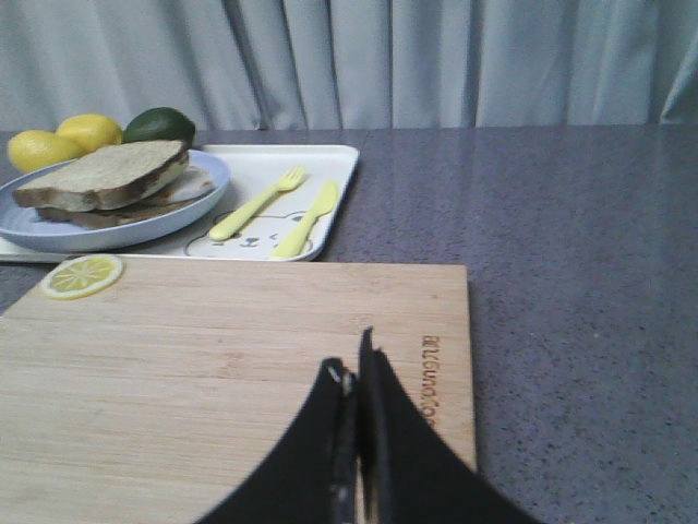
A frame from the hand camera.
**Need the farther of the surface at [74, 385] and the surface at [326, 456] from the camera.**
The surface at [74, 385].

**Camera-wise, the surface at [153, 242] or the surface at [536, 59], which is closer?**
The surface at [153, 242].

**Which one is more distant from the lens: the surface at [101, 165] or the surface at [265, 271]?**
The surface at [101, 165].

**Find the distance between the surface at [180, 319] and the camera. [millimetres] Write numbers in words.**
Three hundred sixty-nine millimetres.

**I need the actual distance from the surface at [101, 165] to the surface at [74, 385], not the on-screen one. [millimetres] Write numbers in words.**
Two hundred fifty-nine millimetres.

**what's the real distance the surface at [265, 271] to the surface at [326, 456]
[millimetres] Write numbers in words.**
Three hundred forty-three millimetres.

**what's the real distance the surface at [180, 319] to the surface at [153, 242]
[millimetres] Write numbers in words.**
One hundred forty-nine millimetres.

